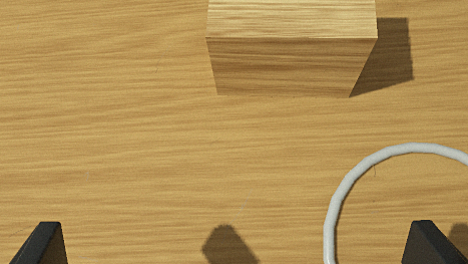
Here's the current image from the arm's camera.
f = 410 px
Operator: How far must I push the gripper forward so the fingertips line up with the block?
1) 1.2 inches
2) 1.8 inches
3) 2.6 inches
Robot: 3)
Operator: How far must I push the gripper forward so the fingertips line up with point (172, 25)?
1) 5.4 inches
2) 3.7 inches
Robot: 1)
Operator: How far must I push the gripper forward so the fingertips line up with point (79, 65)?
1) 8.5 inches
2) 5.0 inches
Robot: 2)
Operator: Find the gripper-frame vertical offset from the pointing axis to point (172, 25).
1) 1.5 inches up
2) 1.5 inches down
Robot: 1)
Operator: Compute the x-y correction (gripper frame, no approach) needed to point the gripper at the block.
1) 1.0 inches to the left / 2.0 inches up
2) 1.0 inches to the left / 2.0 inches down
3) 1.0 inches to the right / 2.0 inches down
4) 1.0 inches to the right / 2.0 inches up
Robot: 4)
